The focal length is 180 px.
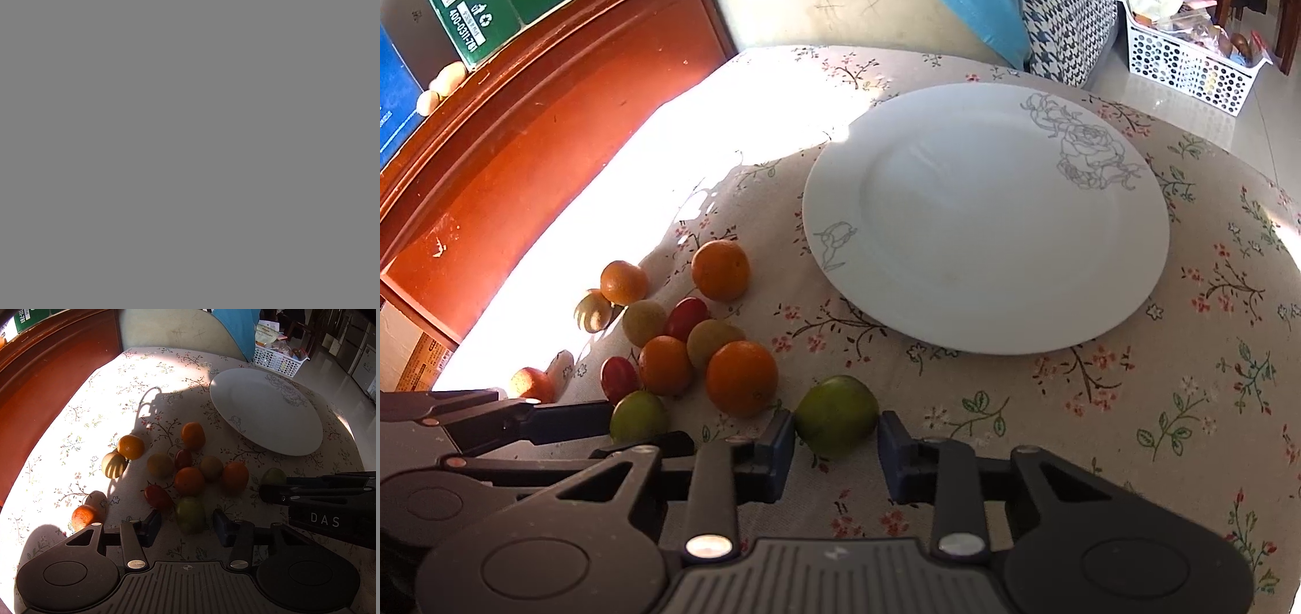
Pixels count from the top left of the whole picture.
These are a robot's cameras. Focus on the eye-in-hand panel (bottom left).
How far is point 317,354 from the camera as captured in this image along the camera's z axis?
167.7 centimetres

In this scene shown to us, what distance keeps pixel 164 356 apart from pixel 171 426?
214 millimetres

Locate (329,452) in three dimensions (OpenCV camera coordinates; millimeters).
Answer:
(240, -32, 228)

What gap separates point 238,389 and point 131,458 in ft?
0.682

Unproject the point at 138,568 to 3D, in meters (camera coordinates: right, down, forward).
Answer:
(-0.020, 0.038, 0.059)

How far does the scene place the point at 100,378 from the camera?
283mm

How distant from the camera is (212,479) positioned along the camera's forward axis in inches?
7.03

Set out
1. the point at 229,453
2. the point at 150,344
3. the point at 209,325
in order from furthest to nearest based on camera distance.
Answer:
1. the point at 150,344
2. the point at 209,325
3. the point at 229,453

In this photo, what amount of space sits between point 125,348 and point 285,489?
0.480m

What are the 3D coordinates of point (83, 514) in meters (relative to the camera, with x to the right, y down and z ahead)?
(-0.098, 0.041, 0.138)

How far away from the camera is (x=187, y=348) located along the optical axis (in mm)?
339

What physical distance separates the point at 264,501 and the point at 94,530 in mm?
156

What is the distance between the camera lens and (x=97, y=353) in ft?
0.909

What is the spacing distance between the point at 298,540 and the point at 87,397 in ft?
1.136

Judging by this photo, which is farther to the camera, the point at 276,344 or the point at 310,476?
the point at 276,344

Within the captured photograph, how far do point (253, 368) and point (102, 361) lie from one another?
0.336 m

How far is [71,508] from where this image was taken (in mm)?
165

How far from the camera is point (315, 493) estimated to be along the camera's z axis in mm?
102

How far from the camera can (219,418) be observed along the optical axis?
0.239 metres

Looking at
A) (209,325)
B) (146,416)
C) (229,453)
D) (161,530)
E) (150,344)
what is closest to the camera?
(161,530)

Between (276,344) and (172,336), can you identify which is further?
(276,344)

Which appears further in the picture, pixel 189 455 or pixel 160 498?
pixel 189 455

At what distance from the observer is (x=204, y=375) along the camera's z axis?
29.1 cm
